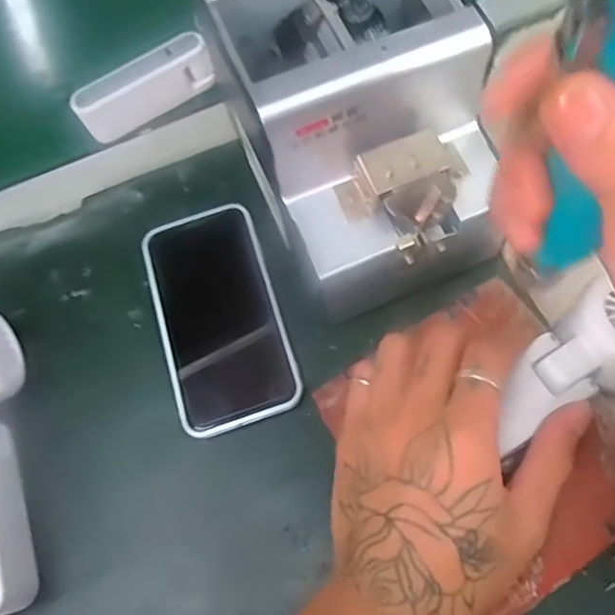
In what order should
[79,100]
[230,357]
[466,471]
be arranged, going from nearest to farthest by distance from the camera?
[466,471]
[230,357]
[79,100]

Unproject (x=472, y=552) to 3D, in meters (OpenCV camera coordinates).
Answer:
(0.069, 0.102, 0.260)

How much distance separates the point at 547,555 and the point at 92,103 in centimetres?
40.3

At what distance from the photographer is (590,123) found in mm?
167

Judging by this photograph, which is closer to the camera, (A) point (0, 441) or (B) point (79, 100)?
(A) point (0, 441)

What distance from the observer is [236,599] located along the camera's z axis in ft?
1.135

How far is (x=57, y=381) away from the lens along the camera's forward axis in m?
0.399

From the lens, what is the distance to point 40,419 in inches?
15.28

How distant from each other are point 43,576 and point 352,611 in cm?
19.2

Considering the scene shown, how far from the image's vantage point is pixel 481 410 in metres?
0.273

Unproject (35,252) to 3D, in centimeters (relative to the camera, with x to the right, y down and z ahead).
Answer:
(-18.4, -3.8, 43.3)

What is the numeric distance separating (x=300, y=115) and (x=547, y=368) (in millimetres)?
179

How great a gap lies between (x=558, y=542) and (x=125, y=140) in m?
0.392

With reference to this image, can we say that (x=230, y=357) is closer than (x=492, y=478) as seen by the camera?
No

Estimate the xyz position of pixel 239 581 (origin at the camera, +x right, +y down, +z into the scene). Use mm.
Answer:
(-36, 148, 349)

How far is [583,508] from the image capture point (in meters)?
0.309

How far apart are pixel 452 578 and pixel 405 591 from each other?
0.020 metres

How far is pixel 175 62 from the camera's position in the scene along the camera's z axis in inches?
17.54

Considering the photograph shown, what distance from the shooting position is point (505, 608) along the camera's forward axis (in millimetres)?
295

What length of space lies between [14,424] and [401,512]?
9.56 inches

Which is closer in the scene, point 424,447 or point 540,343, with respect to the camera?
point 424,447

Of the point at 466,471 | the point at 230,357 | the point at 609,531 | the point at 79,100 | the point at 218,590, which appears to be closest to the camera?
the point at 466,471

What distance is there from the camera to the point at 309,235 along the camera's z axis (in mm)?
342
